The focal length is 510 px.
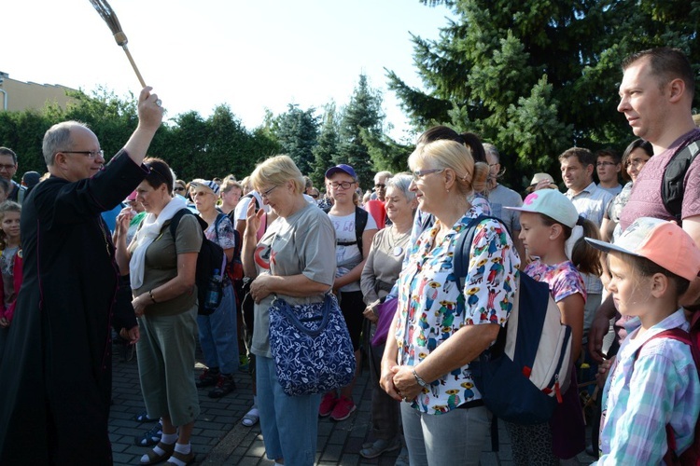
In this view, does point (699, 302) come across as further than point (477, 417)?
No

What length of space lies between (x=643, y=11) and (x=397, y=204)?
1071 cm

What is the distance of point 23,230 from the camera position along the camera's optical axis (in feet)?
8.77

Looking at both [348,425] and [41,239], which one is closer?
[41,239]

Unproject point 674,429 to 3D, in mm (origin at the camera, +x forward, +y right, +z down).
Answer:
(1602, 1027, 622)

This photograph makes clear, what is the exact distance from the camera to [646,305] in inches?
67.6

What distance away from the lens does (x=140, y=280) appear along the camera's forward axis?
3811mm

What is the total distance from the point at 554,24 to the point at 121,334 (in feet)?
37.2

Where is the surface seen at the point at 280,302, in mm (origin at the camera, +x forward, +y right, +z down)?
(3141, -432, 432)

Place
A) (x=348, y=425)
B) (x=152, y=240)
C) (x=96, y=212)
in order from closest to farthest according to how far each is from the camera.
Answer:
(x=96, y=212) → (x=152, y=240) → (x=348, y=425)

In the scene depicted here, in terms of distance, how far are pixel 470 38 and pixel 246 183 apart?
19.8 ft

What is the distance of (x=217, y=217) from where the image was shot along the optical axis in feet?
19.5

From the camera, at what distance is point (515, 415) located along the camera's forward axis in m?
1.99

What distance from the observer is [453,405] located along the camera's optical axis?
207 centimetres

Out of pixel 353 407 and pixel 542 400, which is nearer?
pixel 542 400

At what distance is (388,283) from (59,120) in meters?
35.1

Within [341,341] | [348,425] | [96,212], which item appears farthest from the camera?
[348,425]

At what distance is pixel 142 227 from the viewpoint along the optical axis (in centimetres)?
402

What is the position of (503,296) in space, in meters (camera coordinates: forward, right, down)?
(1.99, 0.61, 0.25)

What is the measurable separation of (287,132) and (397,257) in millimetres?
36878

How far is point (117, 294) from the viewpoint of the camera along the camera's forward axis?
9.84 ft

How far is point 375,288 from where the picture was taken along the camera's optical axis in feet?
14.0

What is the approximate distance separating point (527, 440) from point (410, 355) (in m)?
0.99
